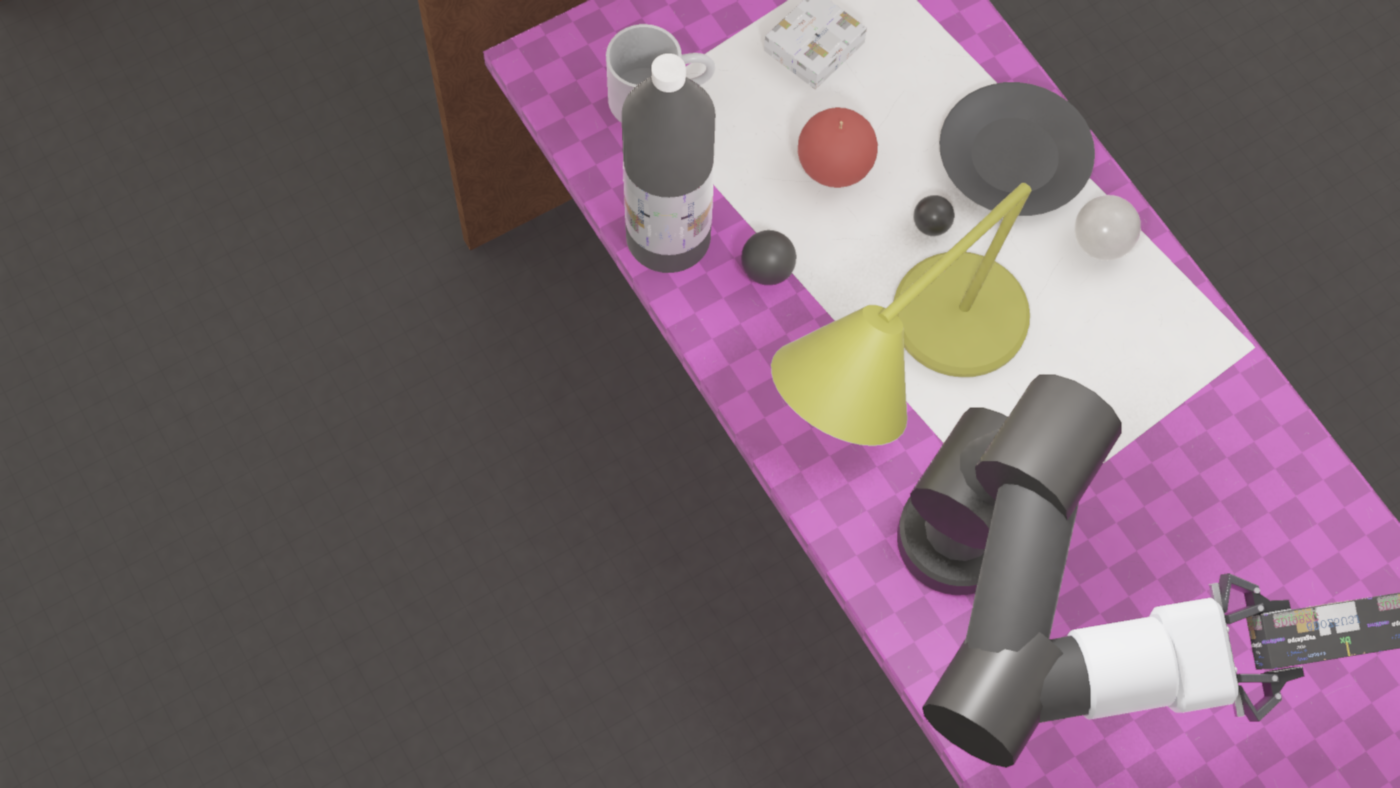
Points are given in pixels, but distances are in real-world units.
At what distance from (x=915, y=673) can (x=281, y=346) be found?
119.9 centimetres

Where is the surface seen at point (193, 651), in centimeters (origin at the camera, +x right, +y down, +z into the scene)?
(-64.5, 32.8, 259.9)

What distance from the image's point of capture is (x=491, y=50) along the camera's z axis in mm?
2200

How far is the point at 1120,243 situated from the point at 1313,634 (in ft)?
1.662

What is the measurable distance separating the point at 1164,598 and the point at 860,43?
0.681 metres

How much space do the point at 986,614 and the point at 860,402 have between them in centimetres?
24.0

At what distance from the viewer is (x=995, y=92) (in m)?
2.168

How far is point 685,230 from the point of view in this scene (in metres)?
2.016

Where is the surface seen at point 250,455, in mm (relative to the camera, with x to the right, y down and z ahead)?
(-597, 82, 2711)

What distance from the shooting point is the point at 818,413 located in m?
1.811

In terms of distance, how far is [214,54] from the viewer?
2.969 metres

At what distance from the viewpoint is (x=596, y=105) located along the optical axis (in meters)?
2.173

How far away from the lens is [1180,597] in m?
1.956

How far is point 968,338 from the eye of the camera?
2045 millimetres

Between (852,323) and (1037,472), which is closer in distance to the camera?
(1037,472)

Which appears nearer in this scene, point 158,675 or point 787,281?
point 787,281

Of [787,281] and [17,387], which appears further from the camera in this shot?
[17,387]

